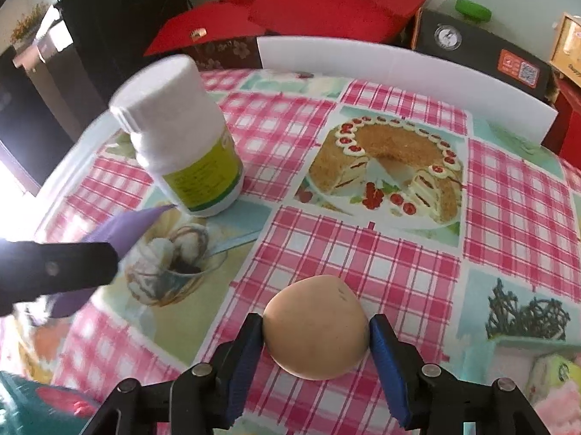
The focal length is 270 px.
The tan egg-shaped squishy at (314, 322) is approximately 46 millimeters in width.
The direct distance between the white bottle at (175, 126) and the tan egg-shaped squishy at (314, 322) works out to 116 millimeters.
